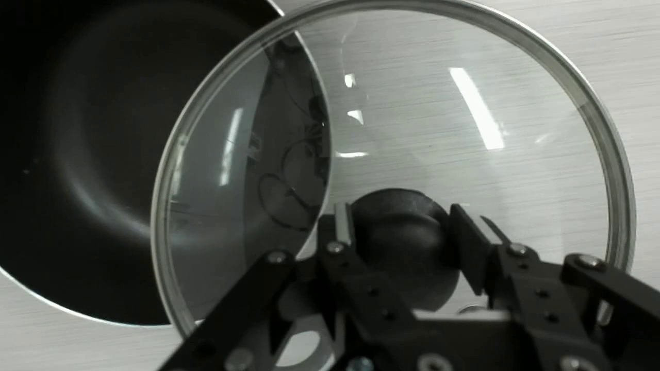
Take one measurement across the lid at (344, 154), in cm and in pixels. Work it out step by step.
Real span ≈ 23.0 cm
Opposite edges: (156, 182), (608, 115)
Span in the image = √((608 − 156)² + (182 − 115)²) = 457 px
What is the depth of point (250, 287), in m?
0.10
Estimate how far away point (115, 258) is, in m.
0.32
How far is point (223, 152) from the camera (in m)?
0.21
